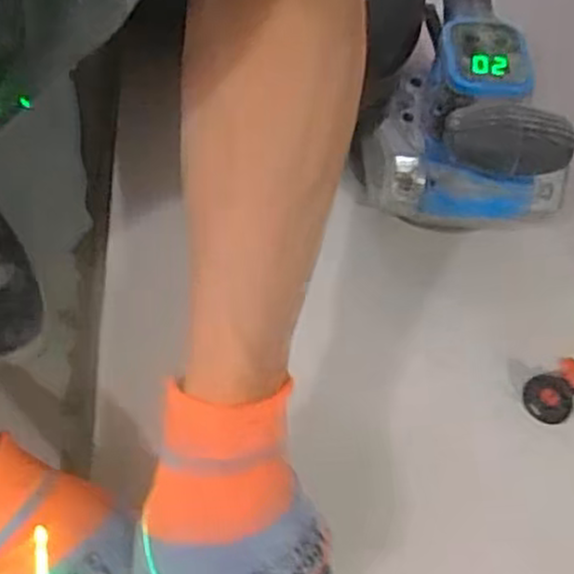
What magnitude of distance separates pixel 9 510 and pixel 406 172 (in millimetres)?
314

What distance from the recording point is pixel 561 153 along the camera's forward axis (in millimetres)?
449

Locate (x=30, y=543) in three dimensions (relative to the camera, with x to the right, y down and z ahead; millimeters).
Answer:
(-128, 128, 351)

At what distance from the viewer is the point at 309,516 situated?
336 millimetres

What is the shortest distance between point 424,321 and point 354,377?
0.066 metres

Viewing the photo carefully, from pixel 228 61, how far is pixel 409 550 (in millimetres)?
297

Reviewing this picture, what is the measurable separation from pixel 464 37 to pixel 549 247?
0.542ft

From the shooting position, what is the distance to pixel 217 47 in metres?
0.302

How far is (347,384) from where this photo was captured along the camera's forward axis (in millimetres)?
484

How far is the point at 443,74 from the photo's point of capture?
0.485 m

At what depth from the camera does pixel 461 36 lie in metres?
0.488

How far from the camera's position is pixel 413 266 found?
0.526m

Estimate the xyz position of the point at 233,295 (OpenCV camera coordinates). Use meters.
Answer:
(-0.023, 0.004, 0.304)

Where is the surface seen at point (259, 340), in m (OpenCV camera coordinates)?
(-0.013, 0.023, 0.310)

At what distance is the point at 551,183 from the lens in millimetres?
499

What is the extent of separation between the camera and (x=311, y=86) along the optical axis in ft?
0.971

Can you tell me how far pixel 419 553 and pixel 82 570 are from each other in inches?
7.87
